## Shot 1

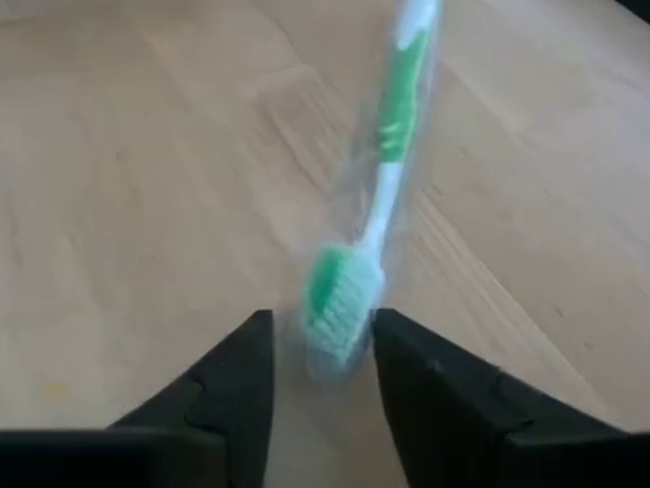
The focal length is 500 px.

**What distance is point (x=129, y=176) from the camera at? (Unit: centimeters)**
The camera is 13 centimetres from point (x=129, y=176).

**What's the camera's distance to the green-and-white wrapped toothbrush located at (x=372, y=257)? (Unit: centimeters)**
12 centimetres from the camera.

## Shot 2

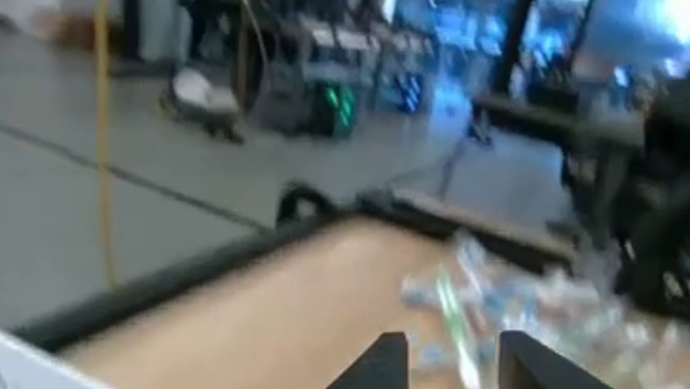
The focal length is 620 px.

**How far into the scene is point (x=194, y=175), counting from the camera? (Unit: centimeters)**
Somewhere near 372 centimetres.

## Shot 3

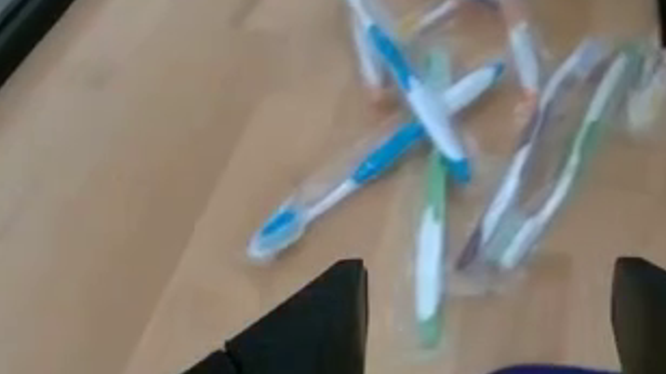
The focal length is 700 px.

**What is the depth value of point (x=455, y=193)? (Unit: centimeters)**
Somewhere near 36 centimetres.

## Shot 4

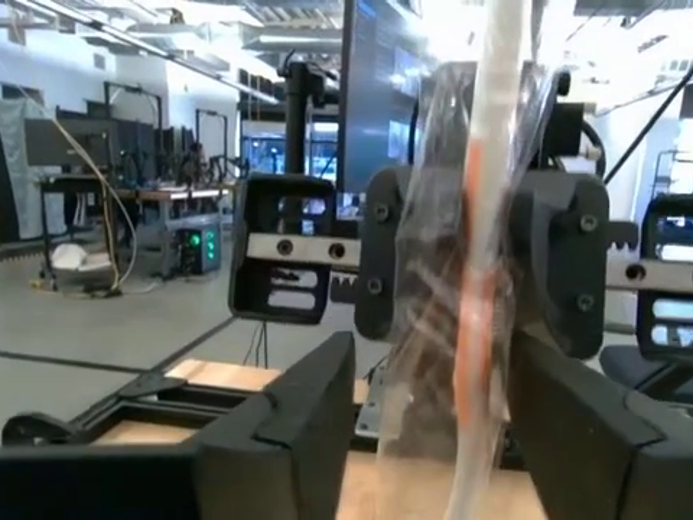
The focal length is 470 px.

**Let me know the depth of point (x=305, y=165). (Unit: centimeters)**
Roughly 114 centimetres from the viewpoint.

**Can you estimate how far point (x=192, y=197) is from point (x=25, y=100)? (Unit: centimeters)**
roughly 214 centimetres

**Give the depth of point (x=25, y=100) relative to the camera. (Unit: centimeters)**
Maybe 518 centimetres.

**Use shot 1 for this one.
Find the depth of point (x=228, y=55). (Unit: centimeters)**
17 centimetres from the camera.

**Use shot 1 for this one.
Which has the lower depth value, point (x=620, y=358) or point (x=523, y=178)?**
Point (x=620, y=358) sits closer.

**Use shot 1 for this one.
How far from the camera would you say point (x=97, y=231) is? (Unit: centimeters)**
Depth: 12 centimetres.

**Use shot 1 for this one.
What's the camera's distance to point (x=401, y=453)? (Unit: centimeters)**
9 centimetres, roughly.

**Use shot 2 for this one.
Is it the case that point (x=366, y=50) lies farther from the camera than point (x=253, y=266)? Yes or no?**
yes

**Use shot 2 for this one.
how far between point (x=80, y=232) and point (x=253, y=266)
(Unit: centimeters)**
It's about 232 centimetres.

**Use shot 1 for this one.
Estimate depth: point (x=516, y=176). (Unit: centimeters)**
The depth is 16 centimetres.

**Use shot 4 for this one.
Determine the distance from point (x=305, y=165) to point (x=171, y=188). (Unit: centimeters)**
Just about 389 centimetres.

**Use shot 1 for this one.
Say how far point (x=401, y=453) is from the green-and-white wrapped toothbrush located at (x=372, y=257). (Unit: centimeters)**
Best guess: 5 centimetres.

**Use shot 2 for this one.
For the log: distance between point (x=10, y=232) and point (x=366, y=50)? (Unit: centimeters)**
Around 346 centimetres, point to point.

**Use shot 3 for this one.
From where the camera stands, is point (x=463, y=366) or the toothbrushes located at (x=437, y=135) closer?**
Point (x=463, y=366), by the look of it.

